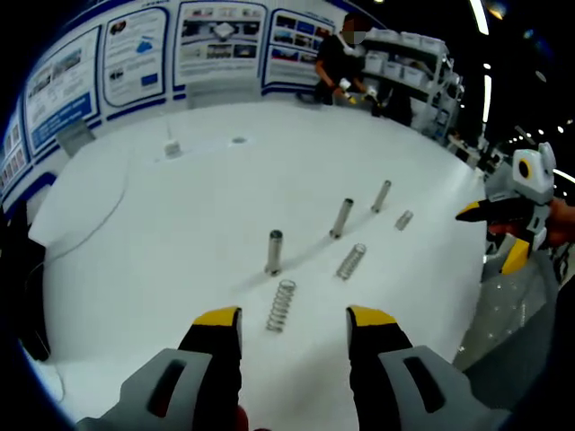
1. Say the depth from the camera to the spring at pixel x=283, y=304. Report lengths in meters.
0.171
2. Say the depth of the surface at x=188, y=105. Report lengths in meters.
0.733
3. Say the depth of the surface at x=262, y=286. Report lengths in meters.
0.182
